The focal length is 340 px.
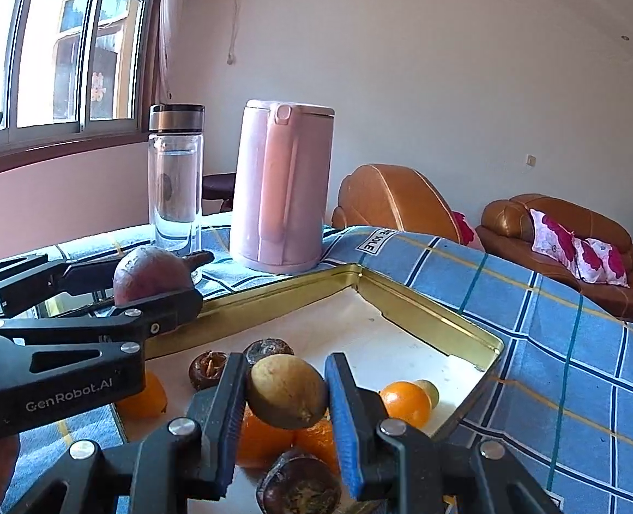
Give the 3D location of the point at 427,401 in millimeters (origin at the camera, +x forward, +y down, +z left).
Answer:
(208, 98, -79)

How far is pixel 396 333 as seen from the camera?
13.33 inches

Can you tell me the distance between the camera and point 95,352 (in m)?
0.09

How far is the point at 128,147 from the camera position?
5.300 ft

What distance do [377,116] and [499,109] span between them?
1.07m

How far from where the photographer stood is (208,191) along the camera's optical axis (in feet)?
6.25

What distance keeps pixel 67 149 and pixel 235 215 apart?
1267 millimetres

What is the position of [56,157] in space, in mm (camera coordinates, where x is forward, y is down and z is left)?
(1079, -458, 1101)

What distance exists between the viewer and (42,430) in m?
0.15

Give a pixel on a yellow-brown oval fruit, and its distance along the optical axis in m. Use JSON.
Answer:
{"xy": [287, 392], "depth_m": 0.100}

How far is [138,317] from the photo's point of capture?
12.5cm

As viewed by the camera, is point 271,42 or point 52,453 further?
point 271,42

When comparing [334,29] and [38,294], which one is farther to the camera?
[334,29]

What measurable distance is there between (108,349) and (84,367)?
13 millimetres

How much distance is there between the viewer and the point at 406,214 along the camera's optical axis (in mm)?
1275

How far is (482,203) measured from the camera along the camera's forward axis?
2.52 meters

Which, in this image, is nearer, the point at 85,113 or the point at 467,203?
the point at 85,113

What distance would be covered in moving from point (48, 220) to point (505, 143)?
310.4cm
